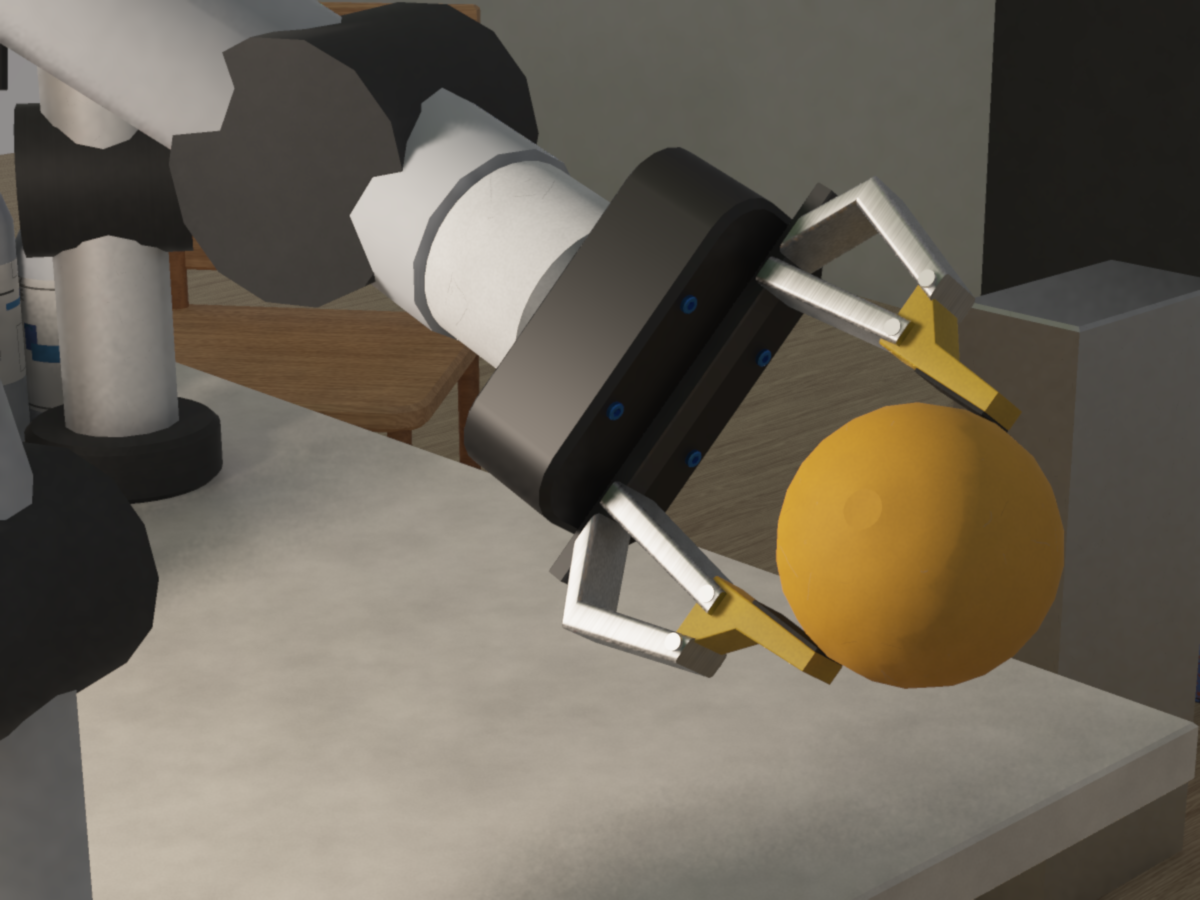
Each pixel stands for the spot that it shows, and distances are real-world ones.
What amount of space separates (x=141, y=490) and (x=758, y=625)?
81.6 centimetres

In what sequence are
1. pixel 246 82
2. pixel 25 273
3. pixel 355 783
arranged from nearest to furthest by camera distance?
pixel 246 82
pixel 355 783
pixel 25 273

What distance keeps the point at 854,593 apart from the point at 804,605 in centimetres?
1.8

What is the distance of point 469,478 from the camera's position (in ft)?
4.550

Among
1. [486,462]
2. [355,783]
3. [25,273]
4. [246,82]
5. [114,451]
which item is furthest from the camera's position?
[25,273]

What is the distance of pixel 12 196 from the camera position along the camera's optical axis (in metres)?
5.877

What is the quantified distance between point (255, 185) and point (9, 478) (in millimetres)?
116

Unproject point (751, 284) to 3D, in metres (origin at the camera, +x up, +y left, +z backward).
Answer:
(0.044, -0.041, -0.620)

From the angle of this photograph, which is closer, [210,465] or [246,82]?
[246,82]

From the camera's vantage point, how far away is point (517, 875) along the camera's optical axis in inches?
36.28

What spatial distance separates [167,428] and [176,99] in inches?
27.67

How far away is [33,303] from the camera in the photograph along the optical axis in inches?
56.85

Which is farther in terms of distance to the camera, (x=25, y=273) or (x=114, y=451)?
(x=25, y=273)

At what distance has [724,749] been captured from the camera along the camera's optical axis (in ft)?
3.381

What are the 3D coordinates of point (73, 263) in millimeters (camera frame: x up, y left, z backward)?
(106, 300, -1323)

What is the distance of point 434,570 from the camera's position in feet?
4.074

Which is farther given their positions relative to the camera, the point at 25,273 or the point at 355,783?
the point at 25,273

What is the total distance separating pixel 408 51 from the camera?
0.691 metres

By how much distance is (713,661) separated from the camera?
603 mm

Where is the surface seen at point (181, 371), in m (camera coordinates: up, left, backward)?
(0.054, 0.290, -1.607)

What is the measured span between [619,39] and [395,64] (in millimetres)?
4787

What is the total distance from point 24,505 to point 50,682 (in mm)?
54

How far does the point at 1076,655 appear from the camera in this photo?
7.550 feet
